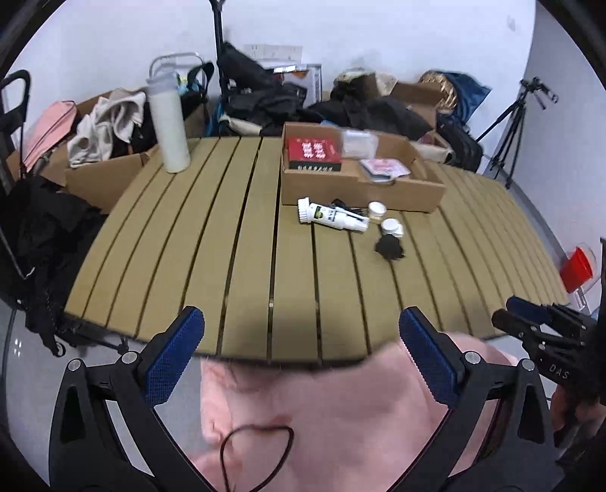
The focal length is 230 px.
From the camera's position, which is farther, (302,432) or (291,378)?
(291,378)

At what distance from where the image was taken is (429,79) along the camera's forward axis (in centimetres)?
74.7

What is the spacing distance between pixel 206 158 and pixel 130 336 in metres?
0.41

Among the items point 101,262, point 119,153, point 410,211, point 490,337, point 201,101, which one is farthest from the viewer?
point 201,101

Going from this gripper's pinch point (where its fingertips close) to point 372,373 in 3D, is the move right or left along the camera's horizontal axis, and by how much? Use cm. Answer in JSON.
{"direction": "right", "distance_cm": 6.2}

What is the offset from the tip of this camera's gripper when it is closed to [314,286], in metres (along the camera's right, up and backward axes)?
(0.017, -0.025, -0.168)

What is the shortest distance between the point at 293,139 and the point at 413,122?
35.1cm

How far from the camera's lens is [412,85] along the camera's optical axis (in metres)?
0.54

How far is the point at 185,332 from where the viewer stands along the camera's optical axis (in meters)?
0.09

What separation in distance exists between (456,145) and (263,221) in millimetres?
705

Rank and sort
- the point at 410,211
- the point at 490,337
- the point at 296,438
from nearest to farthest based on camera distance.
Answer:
the point at 296,438
the point at 490,337
the point at 410,211

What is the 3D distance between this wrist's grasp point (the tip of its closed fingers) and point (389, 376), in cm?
11.4

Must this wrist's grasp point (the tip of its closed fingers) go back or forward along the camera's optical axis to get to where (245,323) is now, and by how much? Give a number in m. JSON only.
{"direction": "forward", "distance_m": 0.126}

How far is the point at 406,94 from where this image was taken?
1.940 ft

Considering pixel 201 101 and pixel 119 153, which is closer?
pixel 119 153

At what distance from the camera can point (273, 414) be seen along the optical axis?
0.20 m

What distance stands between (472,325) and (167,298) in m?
0.44

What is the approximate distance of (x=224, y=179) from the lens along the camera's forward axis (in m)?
0.43

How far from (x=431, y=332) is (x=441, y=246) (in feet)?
1.17

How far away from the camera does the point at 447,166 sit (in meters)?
0.59

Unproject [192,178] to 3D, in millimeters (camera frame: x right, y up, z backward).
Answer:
(-221, 128, -430)

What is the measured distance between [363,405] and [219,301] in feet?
0.67

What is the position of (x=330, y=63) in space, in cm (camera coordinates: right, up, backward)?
(12.6, 76.9, -78.8)

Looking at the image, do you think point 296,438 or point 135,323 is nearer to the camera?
point 296,438

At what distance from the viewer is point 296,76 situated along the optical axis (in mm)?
769

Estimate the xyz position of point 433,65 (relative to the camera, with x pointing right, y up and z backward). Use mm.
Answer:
(623, 826, -730)

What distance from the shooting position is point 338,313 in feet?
0.90
